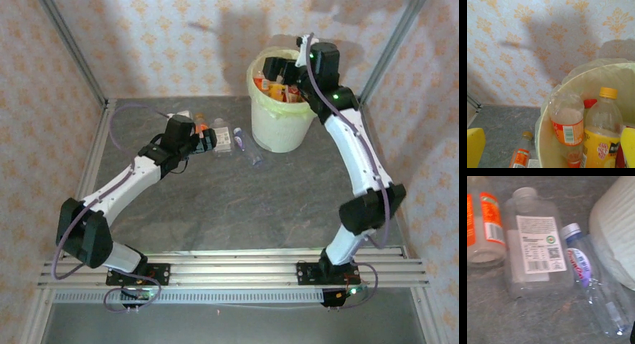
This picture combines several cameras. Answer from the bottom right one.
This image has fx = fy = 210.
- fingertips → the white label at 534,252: 18.5 cm.
